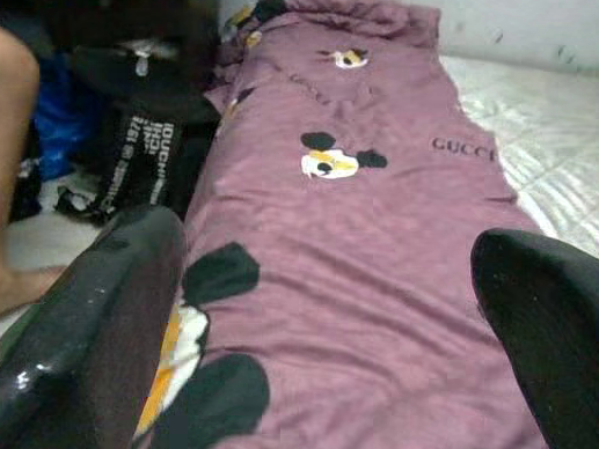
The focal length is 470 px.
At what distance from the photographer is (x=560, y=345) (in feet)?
0.239

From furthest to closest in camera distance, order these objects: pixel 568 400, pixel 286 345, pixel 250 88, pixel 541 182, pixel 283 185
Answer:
pixel 250 88, pixel 541 182, pixel 283 185, pixel 286 345, pixel 568 400

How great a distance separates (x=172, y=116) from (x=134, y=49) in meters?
0.161

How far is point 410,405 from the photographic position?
32.7 centimetres

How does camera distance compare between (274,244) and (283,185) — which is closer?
(274,244)

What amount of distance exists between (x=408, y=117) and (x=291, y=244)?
451 mm

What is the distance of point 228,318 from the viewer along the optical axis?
1.432 ft

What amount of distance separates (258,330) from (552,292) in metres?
0.364

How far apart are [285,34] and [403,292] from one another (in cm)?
89.4

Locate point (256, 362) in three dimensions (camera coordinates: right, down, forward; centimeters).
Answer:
(-3.5, 11.4, 39.2)

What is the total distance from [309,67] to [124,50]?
0.401 meters

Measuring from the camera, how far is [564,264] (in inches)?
2.89

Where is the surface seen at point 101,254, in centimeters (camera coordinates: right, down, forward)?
(-3.1, 0.5, 7.3)

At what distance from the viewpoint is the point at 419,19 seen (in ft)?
3.954

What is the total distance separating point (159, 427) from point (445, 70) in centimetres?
103.6

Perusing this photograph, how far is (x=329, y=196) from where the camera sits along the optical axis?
622 millimetres

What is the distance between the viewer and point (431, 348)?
16.90 inches

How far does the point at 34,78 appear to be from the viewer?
0.777 metres

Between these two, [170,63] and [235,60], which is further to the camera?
[235,60]

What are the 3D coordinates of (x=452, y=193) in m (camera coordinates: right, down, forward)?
(0.217, -0.044, 0.666)

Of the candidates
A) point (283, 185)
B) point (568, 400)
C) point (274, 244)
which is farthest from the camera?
point (283, 185)

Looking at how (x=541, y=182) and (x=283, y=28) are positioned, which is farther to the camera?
(x=283, y=28)

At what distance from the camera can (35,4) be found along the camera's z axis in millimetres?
927
